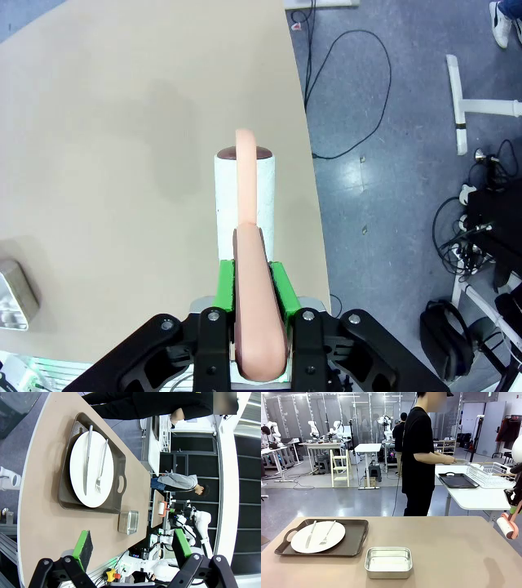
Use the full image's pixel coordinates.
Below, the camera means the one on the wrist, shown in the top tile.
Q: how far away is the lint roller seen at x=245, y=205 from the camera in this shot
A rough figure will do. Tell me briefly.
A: Estimated at 7 in.
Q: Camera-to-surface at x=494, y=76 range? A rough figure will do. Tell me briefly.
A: Roughly 44 in.
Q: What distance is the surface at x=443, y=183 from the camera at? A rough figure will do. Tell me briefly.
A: Roughly 51 in.
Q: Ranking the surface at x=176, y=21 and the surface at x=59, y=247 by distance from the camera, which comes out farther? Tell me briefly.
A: The surface at x=59, y=247, by depth.
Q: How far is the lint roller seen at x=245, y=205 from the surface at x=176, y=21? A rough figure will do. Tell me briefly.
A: ~11 in
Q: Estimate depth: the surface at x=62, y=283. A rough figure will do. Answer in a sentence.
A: I'd say 16 in.
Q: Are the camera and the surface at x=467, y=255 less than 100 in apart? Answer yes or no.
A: Yes.
